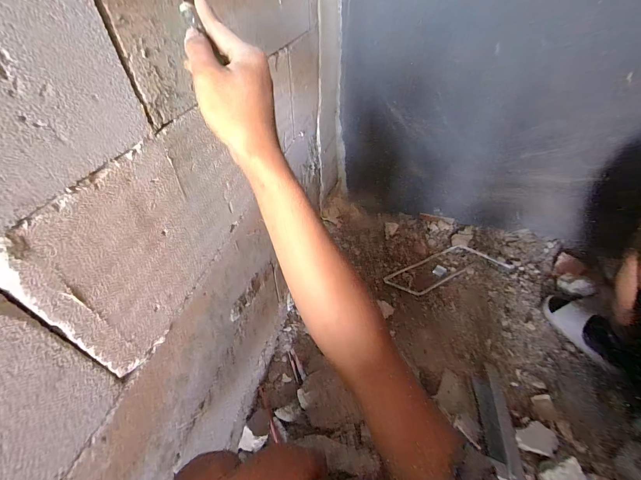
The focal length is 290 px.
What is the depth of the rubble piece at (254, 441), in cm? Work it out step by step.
Endpoints: (241, 433), (267, 441)
True size ≈ 6.3 cm
Size in the image = √((267 − 241)² + (441 − 433)²) = 27 px
Distance from the camera = focal length × true size ÷ size in the image = 290 × 6.3 ÷ 27 = 67.7 cm
